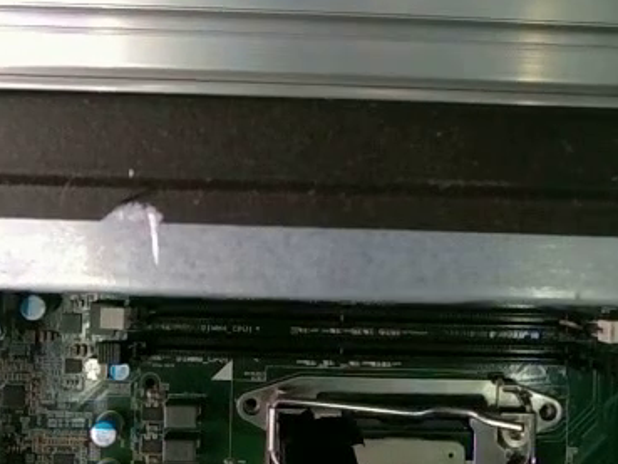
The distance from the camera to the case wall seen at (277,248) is 6.2 centimeters.
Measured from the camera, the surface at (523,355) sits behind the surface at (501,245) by 15.2 centimeters.
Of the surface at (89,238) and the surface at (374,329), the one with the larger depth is the surface at (374,329).
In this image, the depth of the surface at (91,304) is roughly 20.4 centimeters.
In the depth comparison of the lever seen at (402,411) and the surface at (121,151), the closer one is the surface at (121,151).
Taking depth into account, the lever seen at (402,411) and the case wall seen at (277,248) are 16.2 centimeters apart.
